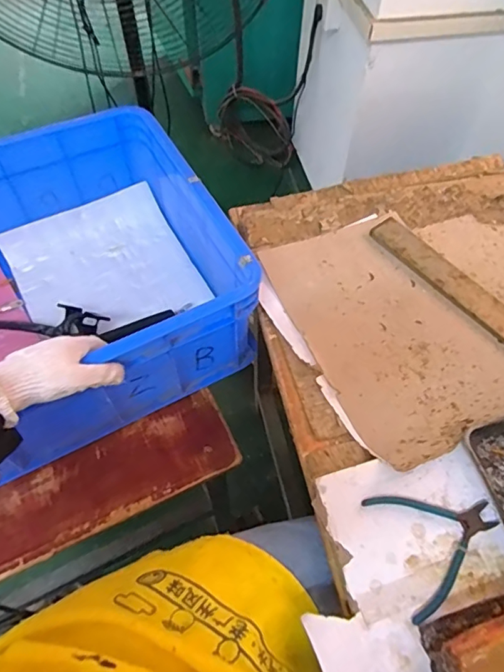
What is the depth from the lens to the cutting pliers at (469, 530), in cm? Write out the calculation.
Edges: (361, 505), (489, 505)
Real span parallel to the image plane ≈ 14.0 cm
Span in pixels = 489 - 361 = 128 px
Focal length ≈ 490 px
Distance = focal length × real span / span in pixels = 490 × 14.0 / 128 = 53.6 cm
